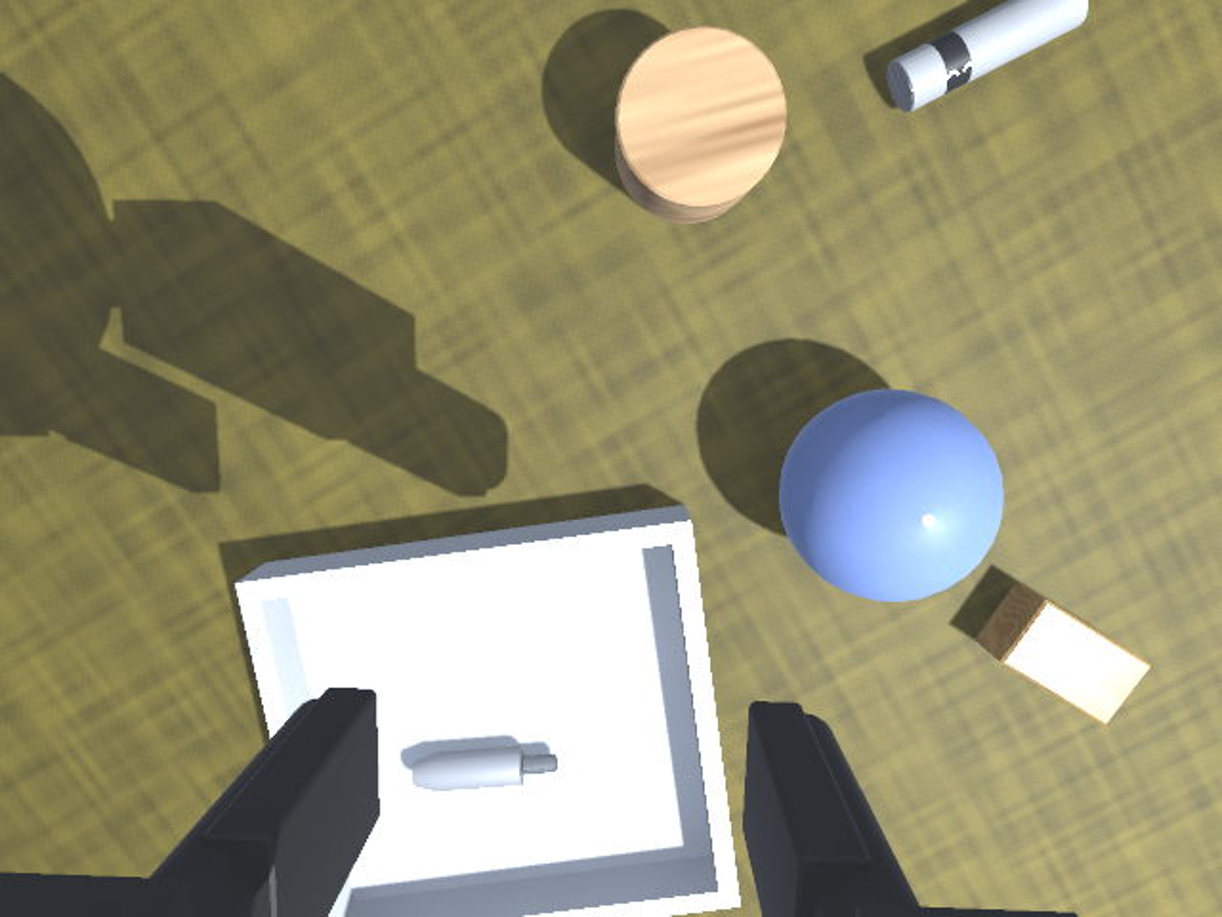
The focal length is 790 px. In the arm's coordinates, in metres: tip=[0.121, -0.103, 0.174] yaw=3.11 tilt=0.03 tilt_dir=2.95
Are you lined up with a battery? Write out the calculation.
Battery: pixel (978, 48)
Going straight down, the gripper lands at: (582, 572)
Offset right in the picture ≈ 0.101 m
Offset up in the picture ≈ 0.149 m
Picture right, in the arm's axes = (cos(yaw), sin(yaw)) = (cos(3.11), sin(3.11)) = (-1.000, 0.032)
Picture up, in the arm's axes = (-sin(yaw), cos(yaw)) = (-0.032, -1.000)
Move = offset right × picture right + offset up × picture up = 0.101 × (-1.000, 0.032) + 0.149 × (-0.032, -1.000) = (-0.106, -0.146) m
Target = tip + move = (0.121, -0.103) + (-0.106, -0.146) = (0.015, -0.249) m
Length of the move = √((-0.106)² + (-0.146)²) = 0.180 m
Lined up (within 0.02 m)? 0.180 ≥ 0.02, so no
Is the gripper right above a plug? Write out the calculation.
Plug: pixel (478, 768)
Going straight down, the gripper lands at: (582, 572)
Offset right in the picture ≈ -0.030 m
Offset up in the picture ≈ -0.060 m
Picture right, in the arm's axes = (cos(yaw), sin(yaw)) = (cos(3.11), sin(3.11)) = (-1.000, 0.032)
Picture up, in the arm's axes = (-sin(yaw), cos(yaw)) = (-0.032, -1.000)
Move = offset right × picture right + offset up × picture up = -0.030 × (-1.000, 0.032) + (-0.060) × (-0.032, -1.000) = (0.032, 0.059) m
Target = tip + move = (0.121, -0.103) + (0.032, 0.059) = (0.153, -0.044) m
Length of the move = √(0.032² + 0.059²) = 0.067 m
Lined up (within 0.02 m)? 0.067 ≥ 0.02, so no
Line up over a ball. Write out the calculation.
Ball: pixel (890, 495)
Going straight down, the gripper lands at: (582, 572)
Offset right in the picture ≈ 0.074 m
Offset up in the picture ≈ 0.036 m
Picture right, in the arm's axes = (cos(yaw), sin(yaw)) = (cos(3.11), sin(3.11)) = (-1.000, 0.032)
Picture up, in the arm's axes = (-sin(yaw), cos(yaw)) = (-0.032, -1.000)
Move = offset right × picture right + offset up × picture up = 0.074 × (-1.000, 0.032) + 0.036 × (-0.032, -1.000) = (-0.075, -0.034) m
Target = tip + move = (0.121, -0.103) + (-0.075, -0.034) = (0.046, -0.137) m
Length of the move = √((-0.075)² + (-0.034)²) = 0.082 m
Lined up to begin with (within 0.02 m)? 0.082 ≥ 0.02, so no
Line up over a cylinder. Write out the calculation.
Cylinder: pixel (697, 123)
Going straight down, the gripper lands at: (582, 572)
Offset right in the picture ≈ 0.027 m
Offset up in the picture ≈ 0.124 m
Picture right, in the arm's axes = (cos(yaw), sin(yaw)) = (cos(3.11), sin(3.11)) = (-1.000, 0.032)
Picture up, in the arm's axes = (-sin(yaw), cos(yaw)) = (-0.032, -1.000)
Move = offset right × picture right + offset up × picture up = 0.027 × (-1.000, 0.032) + 0.124 × (-0.032, -1.000) = (-0.031, -0.123) m
Target = tip + move = (0.121, -0.103) + (-0.031, -0.123) = (0.090, -0.226) m
Length of the move = √((-0.031)² + (-0.123)²) = 0.127 m
Lined up to begin with (within 0.02 m)? 0.127 ≥ 0.02, so no
